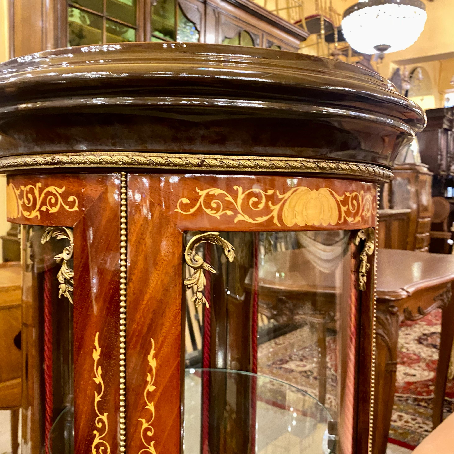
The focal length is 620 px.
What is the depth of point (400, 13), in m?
2.603
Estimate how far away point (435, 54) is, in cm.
386.9
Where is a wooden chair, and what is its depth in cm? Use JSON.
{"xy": [440, 226], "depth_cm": 427.3}
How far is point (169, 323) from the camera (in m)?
0.890
